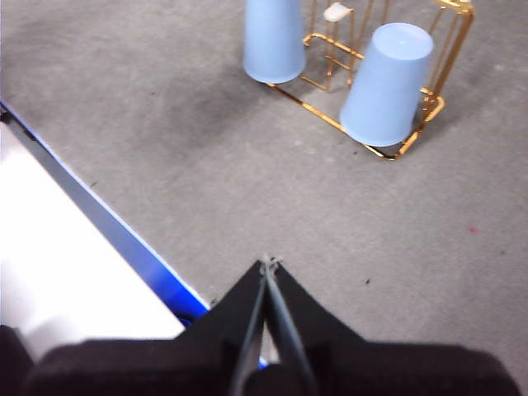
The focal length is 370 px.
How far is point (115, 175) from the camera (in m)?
0.47
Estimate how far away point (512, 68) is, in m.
0.52
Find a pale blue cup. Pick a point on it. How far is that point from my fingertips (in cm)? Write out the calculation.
Where the fingertips would meet: pixel (270, 268), depth ~ 13.4 cm
Pale blue cup: pixel (376, 115), depth ~ 38.6 cm
Ahead = object depth - fingertip depth = 38.6 - 13.4 = 25.2 cm
Right of the fingertips ~ 11.0 cm
Down from the fingertips ~ -11.0 cm
Total distance = sqrt(ahead**2 + right**2 + down**2) = sqrt(25.2**2 + 11.0**2 + (-11.0)**2) = 29.6 cm
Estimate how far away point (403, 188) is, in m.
0.44
